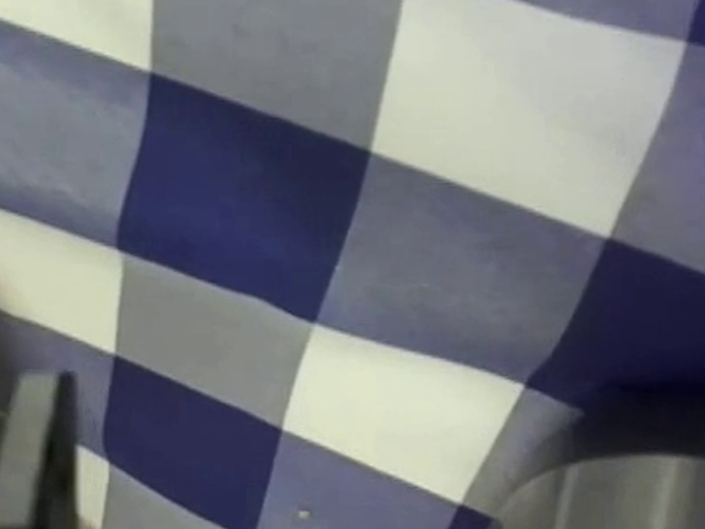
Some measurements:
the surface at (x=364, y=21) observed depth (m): 0.197
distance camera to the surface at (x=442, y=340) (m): 0.241
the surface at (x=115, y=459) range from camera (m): 0.312
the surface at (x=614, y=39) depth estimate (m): 0.186
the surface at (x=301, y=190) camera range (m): 0.226
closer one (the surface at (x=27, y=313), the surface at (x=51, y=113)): surface at (x=51, y=113)
